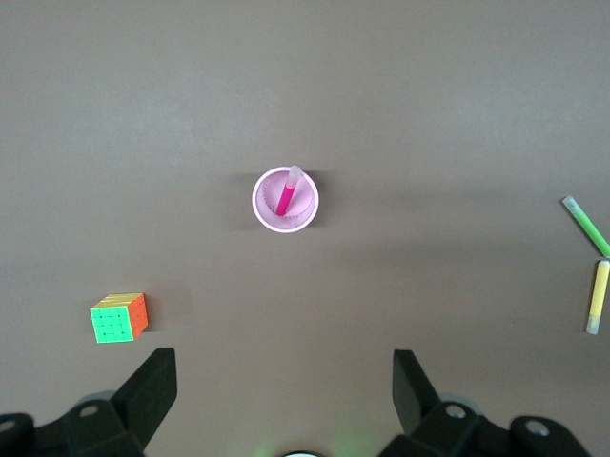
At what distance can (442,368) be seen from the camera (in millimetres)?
663

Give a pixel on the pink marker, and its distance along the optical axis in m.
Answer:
(287, 194), 0.525 m

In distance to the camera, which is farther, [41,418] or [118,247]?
[41,418]

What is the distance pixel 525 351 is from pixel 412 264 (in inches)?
10.70

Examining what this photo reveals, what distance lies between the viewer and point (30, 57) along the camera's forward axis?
0.548 meters

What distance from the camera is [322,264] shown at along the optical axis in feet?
2.033

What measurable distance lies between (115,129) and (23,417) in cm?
56.0

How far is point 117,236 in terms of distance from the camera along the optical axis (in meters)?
0.607

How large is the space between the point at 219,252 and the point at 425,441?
555 millimetres

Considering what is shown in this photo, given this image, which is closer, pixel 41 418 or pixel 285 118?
pixel 285 118

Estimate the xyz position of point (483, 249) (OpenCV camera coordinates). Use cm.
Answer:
(29.5, 2.9, 61.7)

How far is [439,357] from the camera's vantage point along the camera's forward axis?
658 millimetres

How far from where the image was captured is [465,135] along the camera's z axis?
57.7 cm

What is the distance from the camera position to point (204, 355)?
0.655 m

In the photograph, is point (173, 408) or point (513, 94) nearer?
point (513, 94)

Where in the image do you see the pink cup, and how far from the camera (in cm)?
(259, 205), 52.9 cm

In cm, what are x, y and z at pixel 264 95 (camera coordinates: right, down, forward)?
(-6.6, -20.9, 56.2)

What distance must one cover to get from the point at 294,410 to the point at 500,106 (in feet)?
2.059

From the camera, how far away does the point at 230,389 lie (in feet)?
2.199
